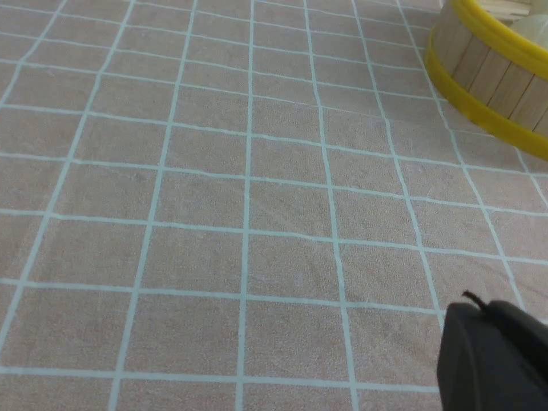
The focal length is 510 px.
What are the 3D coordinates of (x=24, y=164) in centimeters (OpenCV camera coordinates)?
(-12.9, -2.1, 27.0)

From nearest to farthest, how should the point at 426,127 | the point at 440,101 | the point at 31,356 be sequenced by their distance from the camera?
the point at 31,356, the point at 426,127, the point at 440,101

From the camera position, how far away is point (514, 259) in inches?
11.20

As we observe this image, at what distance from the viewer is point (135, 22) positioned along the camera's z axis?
0.39 m

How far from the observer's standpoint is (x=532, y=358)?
92 millimetres

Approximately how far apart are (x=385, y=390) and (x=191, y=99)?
0.705 feet

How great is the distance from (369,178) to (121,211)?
146mm

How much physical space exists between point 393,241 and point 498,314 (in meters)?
0.17

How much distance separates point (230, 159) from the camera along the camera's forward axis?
302 mm

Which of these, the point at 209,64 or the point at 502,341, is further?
the point at 209,64

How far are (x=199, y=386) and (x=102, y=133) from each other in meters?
0.16

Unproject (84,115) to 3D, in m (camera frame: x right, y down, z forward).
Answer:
(-0.111, -0.053, 0.306)

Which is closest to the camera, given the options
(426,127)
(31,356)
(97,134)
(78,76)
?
(31,356)

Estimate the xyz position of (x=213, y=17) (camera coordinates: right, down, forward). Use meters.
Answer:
(-0.049, -0.152, 0.421)

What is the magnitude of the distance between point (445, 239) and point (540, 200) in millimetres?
86

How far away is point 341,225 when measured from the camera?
0.28 metres

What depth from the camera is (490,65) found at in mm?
356

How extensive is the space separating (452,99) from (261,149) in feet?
0.55

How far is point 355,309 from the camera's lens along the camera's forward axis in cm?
24.2

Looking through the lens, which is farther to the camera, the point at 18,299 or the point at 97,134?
the point at 97,134

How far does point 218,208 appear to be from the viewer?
0.27m

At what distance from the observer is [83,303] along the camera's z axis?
220mm

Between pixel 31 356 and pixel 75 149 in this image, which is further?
pixel 75 149
